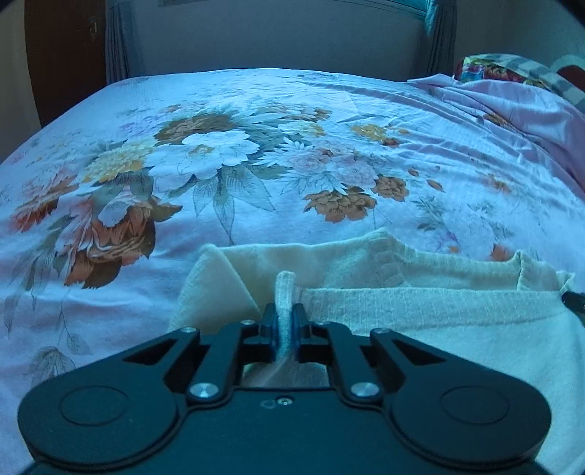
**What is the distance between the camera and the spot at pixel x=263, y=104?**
About 0.437 metres

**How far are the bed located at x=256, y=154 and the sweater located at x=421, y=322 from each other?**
About 0.237 metres

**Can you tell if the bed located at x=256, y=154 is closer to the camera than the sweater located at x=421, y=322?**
No

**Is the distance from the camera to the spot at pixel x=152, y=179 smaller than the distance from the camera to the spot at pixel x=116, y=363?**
No

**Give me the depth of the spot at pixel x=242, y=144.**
About 0.308 metres

